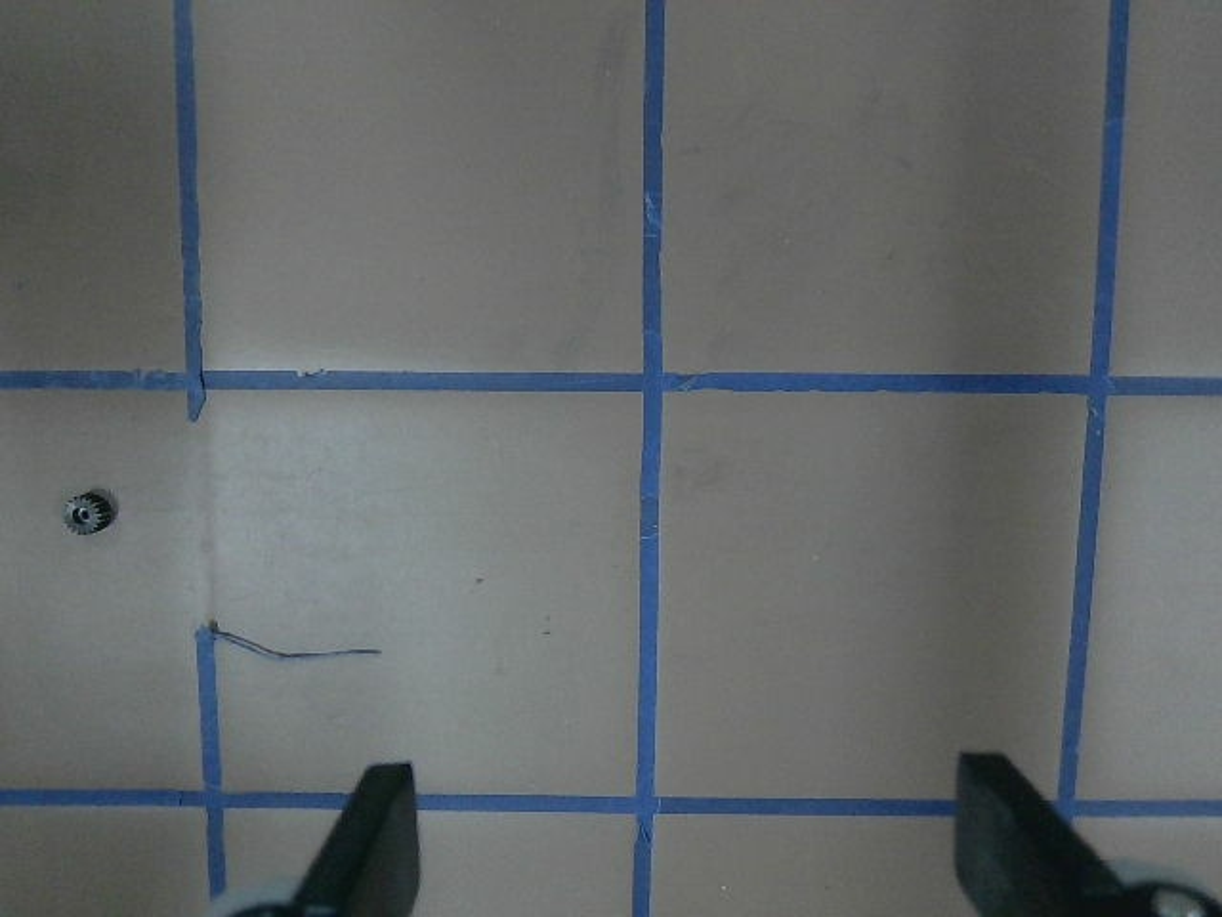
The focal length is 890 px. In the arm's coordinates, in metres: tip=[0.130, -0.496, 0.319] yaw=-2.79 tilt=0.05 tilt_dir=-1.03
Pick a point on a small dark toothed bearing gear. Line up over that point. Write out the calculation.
Small dark toothed bearing gear: at (90, 511)
Spot straight below the gripper: (645, 529)
Offset right in the picture ≈ -0.300 m
Offset up in the picture ≈ 0.018 m
Picture right, in the arm's axes = (cos(yaw), sin(yaw)) = (cos(-2.79), sin(-2.79)) = (-0.939, -0.344)
Picture up, in the arm's axes = (-sin(yaw), cos(yaw)) = (0.344, -0.939)
Move = offset right × picture right + offset up × picture up = -0.300 × (-0.939, -0.344) + 0.018 × (0.344, -0.939) = (0.288, 0.086) m
Target = tip + move = (0.130, -0.496) + (0.288, 0.086) = (0.418, -0.410) m
Distance to move = √(0.288² + 0.086²) = 0.301 m
Already lined up (within 0.02 m)? 0.301 ≥ 0.02, so no
